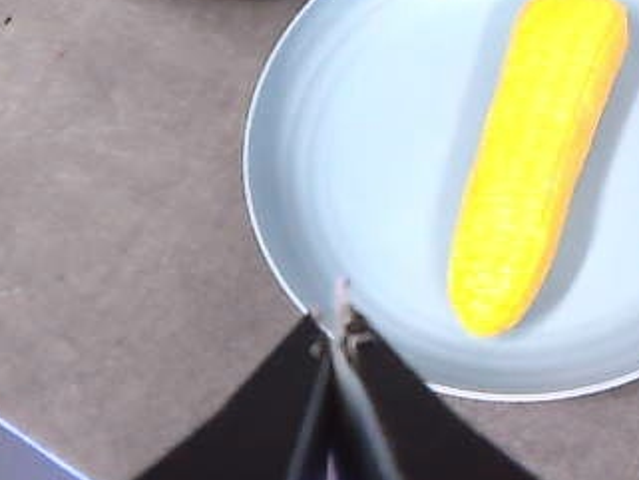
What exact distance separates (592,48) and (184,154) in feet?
0.570

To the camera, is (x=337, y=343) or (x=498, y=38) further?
(x=498, y=38)

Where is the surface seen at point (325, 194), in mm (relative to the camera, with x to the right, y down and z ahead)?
(2, -18, 351)

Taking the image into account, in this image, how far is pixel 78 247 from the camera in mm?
380

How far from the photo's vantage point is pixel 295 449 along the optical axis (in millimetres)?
93

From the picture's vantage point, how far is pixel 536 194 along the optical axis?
292 millimetres

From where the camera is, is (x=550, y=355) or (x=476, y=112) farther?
(x=476, y=112)

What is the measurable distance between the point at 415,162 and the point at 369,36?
2.42 inches

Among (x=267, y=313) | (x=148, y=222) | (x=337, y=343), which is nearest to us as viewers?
(x=337, y=343)

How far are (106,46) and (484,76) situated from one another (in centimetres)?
18.2

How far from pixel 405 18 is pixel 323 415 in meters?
0.280

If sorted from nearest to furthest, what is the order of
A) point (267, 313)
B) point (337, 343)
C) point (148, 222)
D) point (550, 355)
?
1. point (337, 343)
2. point (550, 355)
3. point (267, 313)
4. point (148, 222)

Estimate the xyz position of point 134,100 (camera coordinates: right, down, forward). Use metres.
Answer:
(-0.083, -0.063, 0.402)

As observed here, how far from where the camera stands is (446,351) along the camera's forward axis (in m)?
0.312

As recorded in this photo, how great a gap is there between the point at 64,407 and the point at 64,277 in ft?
0.176

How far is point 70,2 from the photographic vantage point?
1.431ft

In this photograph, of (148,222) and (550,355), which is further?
(148,222)

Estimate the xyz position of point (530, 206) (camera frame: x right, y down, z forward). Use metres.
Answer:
(0.069, -0.011, 0.291)

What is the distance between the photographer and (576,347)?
0.994 feet

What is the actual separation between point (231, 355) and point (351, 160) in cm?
8.8

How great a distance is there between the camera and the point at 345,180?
0.351m

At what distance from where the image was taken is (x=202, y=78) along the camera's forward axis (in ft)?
1.300

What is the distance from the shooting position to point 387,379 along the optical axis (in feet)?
0.352
